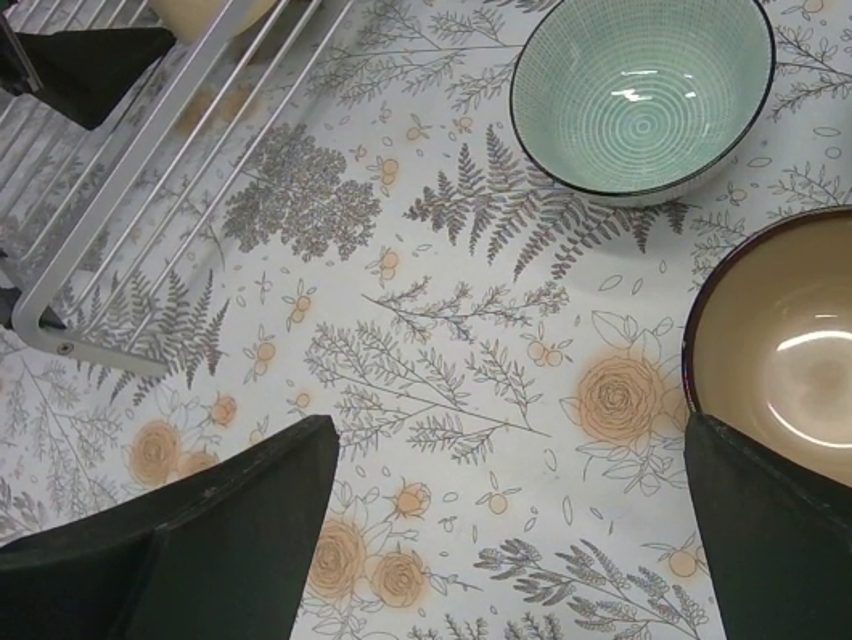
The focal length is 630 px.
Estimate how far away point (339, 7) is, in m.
0.419
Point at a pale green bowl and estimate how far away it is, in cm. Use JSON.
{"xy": [645, 76], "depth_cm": 30.8}
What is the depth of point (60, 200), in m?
0.477
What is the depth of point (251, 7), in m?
0.320
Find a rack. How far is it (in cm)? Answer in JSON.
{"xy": [94, 211], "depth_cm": 31.8}
